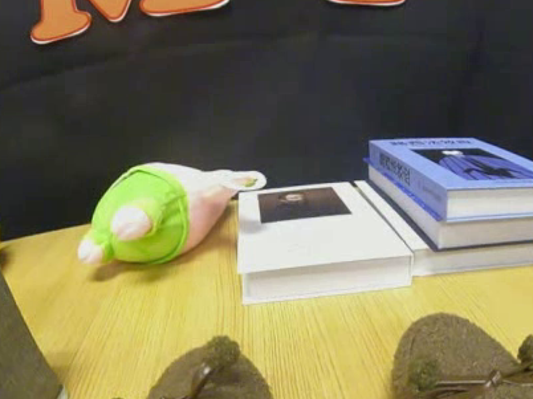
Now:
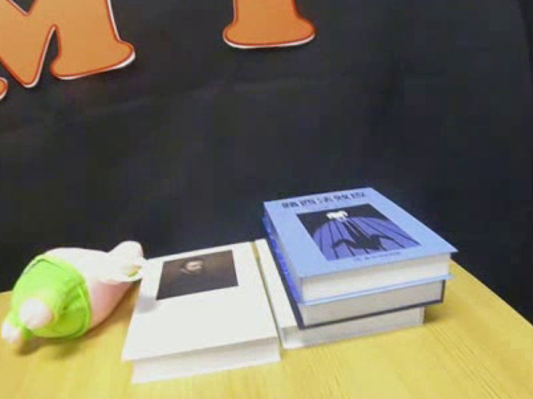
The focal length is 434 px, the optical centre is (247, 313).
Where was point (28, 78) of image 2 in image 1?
[114, 13]
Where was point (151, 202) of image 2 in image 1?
[237, 143]
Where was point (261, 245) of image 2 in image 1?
[362, 185]
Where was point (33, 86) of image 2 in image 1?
[119, 21]
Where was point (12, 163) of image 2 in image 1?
[89, 98]
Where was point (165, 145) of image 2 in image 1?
[255, 88]
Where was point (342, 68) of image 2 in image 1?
[431, 33]
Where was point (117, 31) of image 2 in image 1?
out of view
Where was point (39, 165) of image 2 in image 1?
[118, 100]
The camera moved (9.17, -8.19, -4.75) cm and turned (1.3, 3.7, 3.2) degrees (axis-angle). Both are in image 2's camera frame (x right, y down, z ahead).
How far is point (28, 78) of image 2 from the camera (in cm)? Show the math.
Match in image 1: (114, 13)
Lens distortion: too large to triangulate
Depth by eye ≈ 58.5 cm
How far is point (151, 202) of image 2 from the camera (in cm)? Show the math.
Match in image 1: (237, 143)
Lens distortion: too large to triangulate
Depth by eye ≈ 74.8 cm
